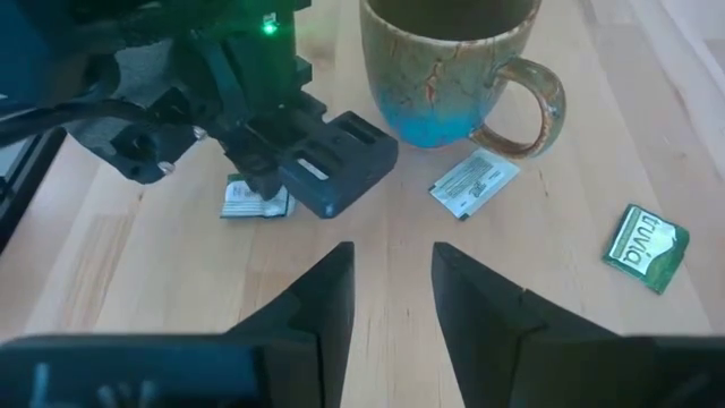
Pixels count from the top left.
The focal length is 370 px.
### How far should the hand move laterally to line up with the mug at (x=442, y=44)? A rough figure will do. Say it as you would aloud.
right: three centimetres

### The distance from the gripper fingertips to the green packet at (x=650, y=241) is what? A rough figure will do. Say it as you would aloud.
twenty-two centimetres

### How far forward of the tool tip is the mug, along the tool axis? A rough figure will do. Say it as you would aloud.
ten centimetres

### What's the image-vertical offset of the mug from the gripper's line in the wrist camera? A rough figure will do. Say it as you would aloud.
up: seven centimetres

